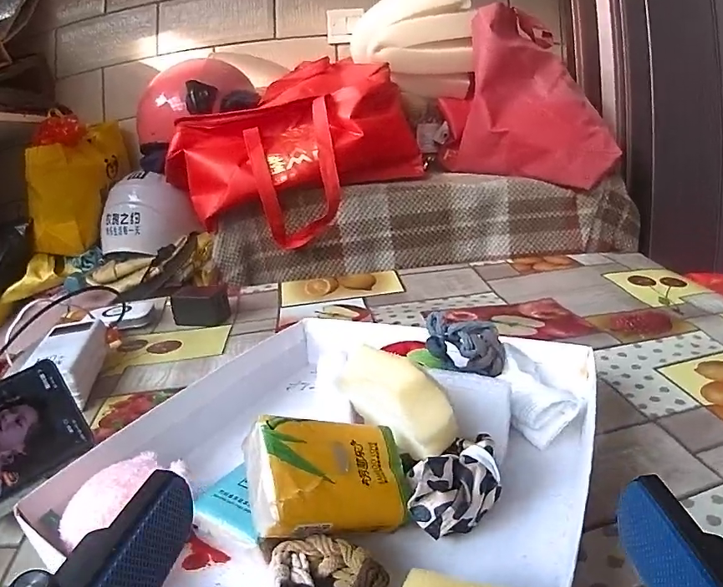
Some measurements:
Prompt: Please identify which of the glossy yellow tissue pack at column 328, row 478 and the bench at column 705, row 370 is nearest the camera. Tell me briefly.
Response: The nearer one is the glossy yellow tissue pack.

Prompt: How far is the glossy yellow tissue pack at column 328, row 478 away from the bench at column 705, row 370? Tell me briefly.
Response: About 357 mm, straight-line.

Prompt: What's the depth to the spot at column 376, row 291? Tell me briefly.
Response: It's 655 mm away.

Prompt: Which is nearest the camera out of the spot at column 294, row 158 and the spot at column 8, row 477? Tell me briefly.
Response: the spot at column 8, row 477

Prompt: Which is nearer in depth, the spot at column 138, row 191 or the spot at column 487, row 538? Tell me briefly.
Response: The closer one is the spot at column 487, row 538.

